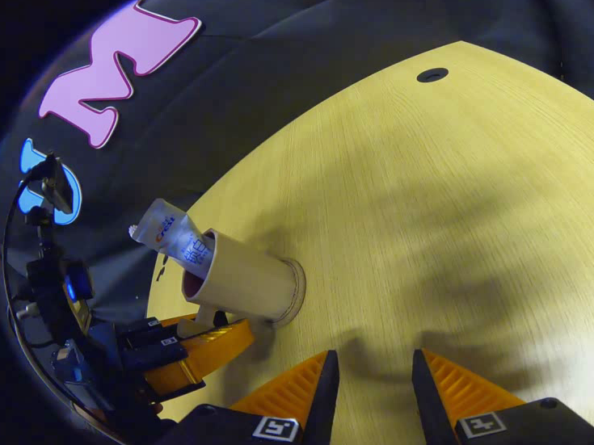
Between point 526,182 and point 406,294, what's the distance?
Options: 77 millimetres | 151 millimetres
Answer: 151 millimetres
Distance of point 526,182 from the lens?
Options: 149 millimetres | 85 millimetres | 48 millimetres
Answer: 149 millimetres
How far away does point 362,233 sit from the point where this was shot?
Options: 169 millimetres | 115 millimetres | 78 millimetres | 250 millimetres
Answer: 250 millimetres
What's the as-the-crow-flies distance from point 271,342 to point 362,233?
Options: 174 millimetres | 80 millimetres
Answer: 174 millimetres
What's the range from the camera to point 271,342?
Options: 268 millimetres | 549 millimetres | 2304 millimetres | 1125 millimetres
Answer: 268 millimetres
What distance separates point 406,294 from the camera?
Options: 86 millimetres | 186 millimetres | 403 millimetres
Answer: 186 millimetres
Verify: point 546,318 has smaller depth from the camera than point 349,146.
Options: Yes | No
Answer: Yes
